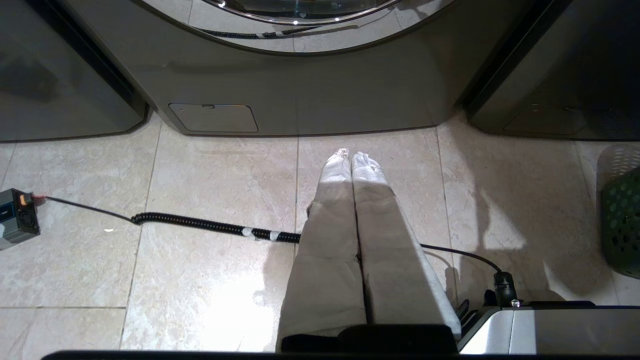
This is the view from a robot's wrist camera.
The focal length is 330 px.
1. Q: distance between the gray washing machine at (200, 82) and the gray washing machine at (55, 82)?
0.26 meters.
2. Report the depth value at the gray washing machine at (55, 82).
0.57 meters.
